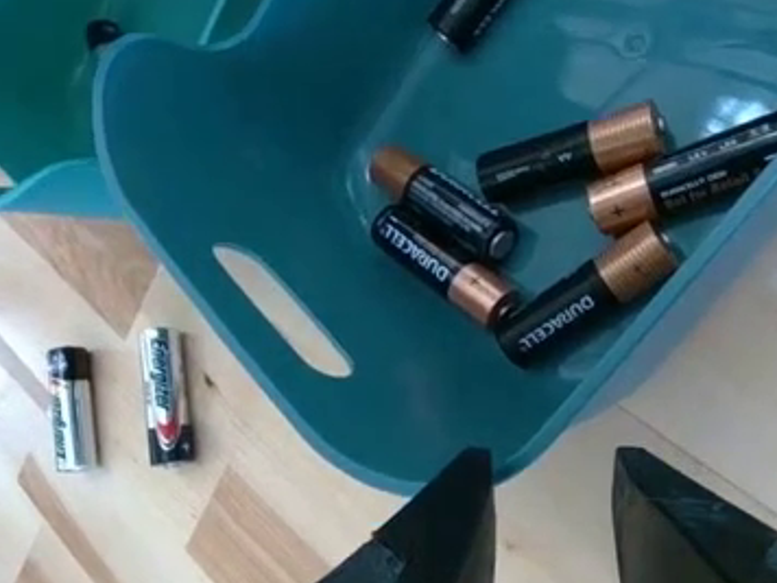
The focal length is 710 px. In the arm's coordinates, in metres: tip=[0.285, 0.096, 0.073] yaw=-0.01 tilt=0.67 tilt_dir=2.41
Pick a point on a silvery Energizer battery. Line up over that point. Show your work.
Silvery Energizer battery: pixel (162, 359)
Going straight down, the gripper lands at: (679, 456)
Gap right in the picture ≈ -0.177 m
Gap up in the picture ≈ 0.029 m
Picture right, in the arm's axes = (cos(yaw), sin(yaw)) = (cos(-0.01), sin(-0.01)) = (1.000, -0.010)
Picture up, in the arm's axes = (-sin(yaw), cos(yaw)) = (0.010, 1.000)
Move = gap right × picture right + gap up × picture up = -0.177 × (1.000, -0.010) + 0.029 × (0.010, 1.000) = (-0.177, 0.031) m
Target = tip + move = (0.285, 0.096) + (-0.177, 0.031) = (0.108, 0.127) m
Distance to move = √((-0.177)² + 0.031²) = 0.180 m
Lined up before moving (within 0.02 m)? 0.180 ≥ 0.02, so no
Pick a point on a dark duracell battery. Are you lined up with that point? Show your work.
Dark duracell battery: pixel (697, 177)
Going straight down, the gripper lands at: (679, 456)
Gap right in the picture ≈ 0.008 m
Gap up in the picture ≈ 0.065 m
Picture right, in the arm's axes = (cos(yaw), sin(yaw)) = (cos(-0.01), sin(-0.01)) = (1.000, -0.010)
Picture up, in the arm's axes = (-sin(yaw), cos(yaw)) = (0.010, 1.000)
Move = gap right × picture right + gap up × picture up = 0.008 × (1.000, -0.010) + 0.065 × (0.010, 1.000) = (0.009, 0.065) m
Target = tip + move = (0.285, 0.096) + (0.009, 0.065) = (0.294, 0.161) m
Distance to move = √(0.009² + 0.065²) = 0.066 m
Lined up (within 0.02 m)? 0.066 ≥ 0.02, so no
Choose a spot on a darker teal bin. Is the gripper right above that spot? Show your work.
Darker teal bin: pixel (241, 127)
Going straight down, the gripper lands at: (679, 456)
Gap right in the picture ≈ -0.106 m
Gap up in the picture ≈ 0.089 m
Picture right, in the arm's axes = (cos(yaw), sin(yaw)) = (cos(-0.01), sin(-0.01)) = (1.000, -0.010)
Picture up, in the arm's axes = (-sin(yaw), cos(yaw)) = (0.010, 1.000)
Move = gap right × picture right + gap up × picture up = -0.106 × (1.000, -0.010) + 0.089 × (0.010, 1.000) = (-0.105, 0.090) m
Target = tip + move = (0.285, 0.096) + (-0.105, 0.090) = (0.180, 0.186) m
Distance to move = √((-0.105)² + 0.090²) = 0.138 m
Lined up (within 0.02 m)? 0.138 ≥ 0.02, so no
